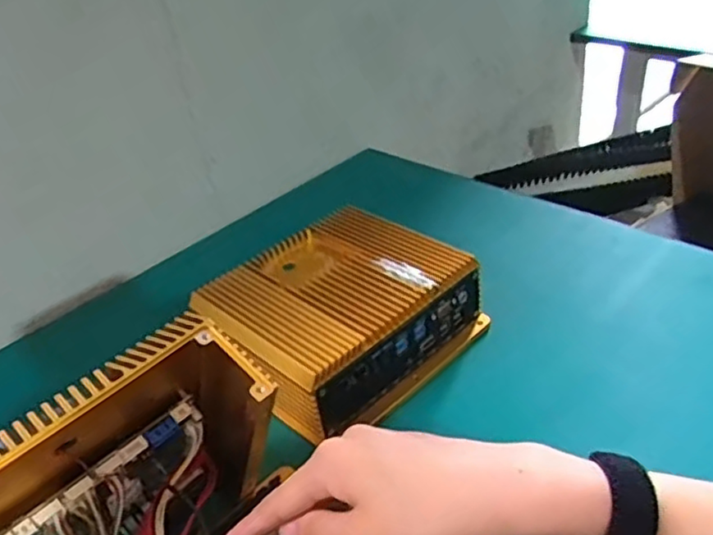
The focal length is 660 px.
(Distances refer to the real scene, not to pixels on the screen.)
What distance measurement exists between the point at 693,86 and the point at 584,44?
0.357 m

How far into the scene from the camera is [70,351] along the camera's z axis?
611 mm

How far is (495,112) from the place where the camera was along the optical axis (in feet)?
3.515

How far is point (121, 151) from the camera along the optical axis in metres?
0.646

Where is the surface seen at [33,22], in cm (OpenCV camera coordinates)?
(-26.8, -20.4, 56.1)

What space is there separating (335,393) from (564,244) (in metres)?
0.325

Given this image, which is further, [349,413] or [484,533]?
[349,413]

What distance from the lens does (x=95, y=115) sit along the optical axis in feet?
2.032

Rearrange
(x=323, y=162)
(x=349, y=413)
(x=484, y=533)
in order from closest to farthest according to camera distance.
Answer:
(x=484, y=533) < (x=349, y=413) < (x=323, y=162)

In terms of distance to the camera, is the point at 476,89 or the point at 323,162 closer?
the point at 323,162

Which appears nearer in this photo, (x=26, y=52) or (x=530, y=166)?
(x=26, y=52)

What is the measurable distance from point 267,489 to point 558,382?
0.385m

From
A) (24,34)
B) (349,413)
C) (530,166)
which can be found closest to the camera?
(349,413)

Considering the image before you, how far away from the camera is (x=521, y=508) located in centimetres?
27.4

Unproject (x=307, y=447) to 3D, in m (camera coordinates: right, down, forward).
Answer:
(-0.035, 0.130, 0.478)

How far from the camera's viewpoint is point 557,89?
120.1cm

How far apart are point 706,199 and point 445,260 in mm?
613

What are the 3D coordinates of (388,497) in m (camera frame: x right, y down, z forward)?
(0.014, 0.101, 0.288)

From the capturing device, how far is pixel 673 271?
1.981 feet

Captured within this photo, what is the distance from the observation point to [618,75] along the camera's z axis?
1.203m

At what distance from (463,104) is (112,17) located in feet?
1.886

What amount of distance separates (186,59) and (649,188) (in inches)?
28.95

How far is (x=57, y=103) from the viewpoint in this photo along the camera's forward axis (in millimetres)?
593
